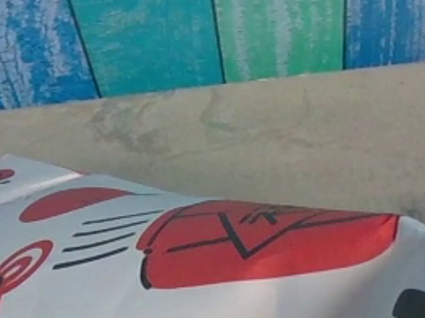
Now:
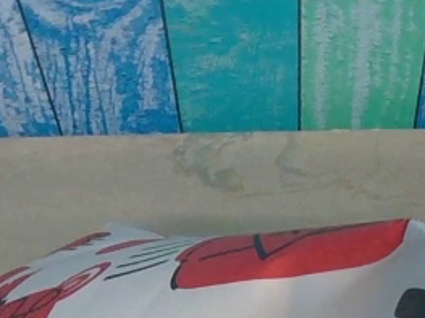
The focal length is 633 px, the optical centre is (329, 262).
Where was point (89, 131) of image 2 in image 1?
[0, 106]
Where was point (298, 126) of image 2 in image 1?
[222, 79]
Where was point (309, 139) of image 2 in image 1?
[234, 92]
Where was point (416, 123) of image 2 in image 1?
[345, 64]
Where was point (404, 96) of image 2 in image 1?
[329, 36]
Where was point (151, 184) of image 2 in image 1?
[70, 155]
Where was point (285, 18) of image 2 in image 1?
out of view
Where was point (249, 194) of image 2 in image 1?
[176, 155]
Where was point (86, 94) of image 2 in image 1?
out of view
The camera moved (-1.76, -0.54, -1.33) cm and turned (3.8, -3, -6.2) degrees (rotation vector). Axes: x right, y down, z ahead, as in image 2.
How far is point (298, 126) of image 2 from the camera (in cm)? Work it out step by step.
In image 1: (222, 79)
Lens distortion: small
With the camera's turn undone = (222, 79) rotated by (-3.8, 3, 6.2) degrees = (275, 116)
Shift in x = 275 - 298 = -23 px
Pixels from centre = 275 - 329 = -54 px
Depth = (focal length × move right - pixels from centre × move ahead) / shift = (633 × (-1.76) - (-54) × (-1.33)) / (-23) = (-1114.08 - 71.82) / (-23) = -1185.9 / (-23) = 51.6 cm
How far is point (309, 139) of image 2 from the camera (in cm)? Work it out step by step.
In image 1: (234, 92)
Lens distortion: small
With the camera's turn undone = (234, 92) rotated by (-3.8, 3, 6.2) degrees = (285, 130)
Shift in x = 285 - 309 = -24 px
Pixels from centre = 285 - 329 = -44 px
Depth = (focal length × move right - pixels from centre × move ahead) / shift = (633 × (-1.76) - (-44) × (-1.33)) / (-24) = (-1114.08 - 58.52) / (-24) = -1172.6 / (-24) = 48.9 cm
